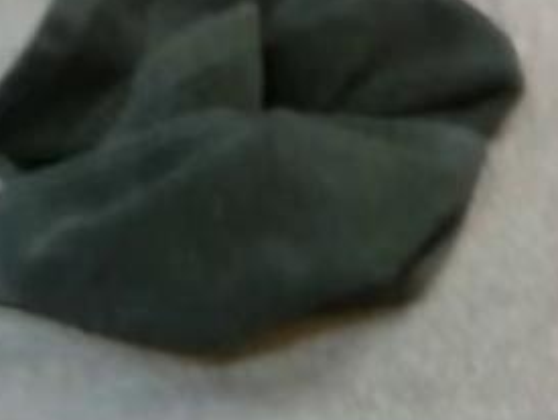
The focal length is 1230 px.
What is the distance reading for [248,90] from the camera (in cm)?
51.0

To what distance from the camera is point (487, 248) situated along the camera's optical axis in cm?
51.4

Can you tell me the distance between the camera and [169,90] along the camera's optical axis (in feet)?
1.658

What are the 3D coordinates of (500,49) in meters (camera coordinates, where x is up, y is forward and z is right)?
(0.070, 0.554, 0.096)

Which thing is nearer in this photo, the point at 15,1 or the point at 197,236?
the point at 197,236

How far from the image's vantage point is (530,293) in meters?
0.497

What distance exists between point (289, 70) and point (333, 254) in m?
0.110

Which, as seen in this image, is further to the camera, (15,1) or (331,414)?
(15,1)

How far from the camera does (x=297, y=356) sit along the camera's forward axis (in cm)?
48.4

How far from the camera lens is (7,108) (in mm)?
545

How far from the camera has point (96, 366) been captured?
488 millimetres

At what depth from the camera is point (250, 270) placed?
0.467m

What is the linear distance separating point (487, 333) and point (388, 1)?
15.9 centimetres

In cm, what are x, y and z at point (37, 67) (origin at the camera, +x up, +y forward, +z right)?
(6.2, 54.1, -10.5)

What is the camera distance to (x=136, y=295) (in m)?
0.472

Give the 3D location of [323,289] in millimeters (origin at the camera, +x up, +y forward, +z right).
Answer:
(-30, 469, 17)

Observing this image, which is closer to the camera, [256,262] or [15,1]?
[256,262]

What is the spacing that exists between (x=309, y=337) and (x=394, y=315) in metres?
0.035

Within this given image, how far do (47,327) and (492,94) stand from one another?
0.218m

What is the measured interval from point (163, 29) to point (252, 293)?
15.9 centimetres

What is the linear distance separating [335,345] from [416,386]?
37 mm
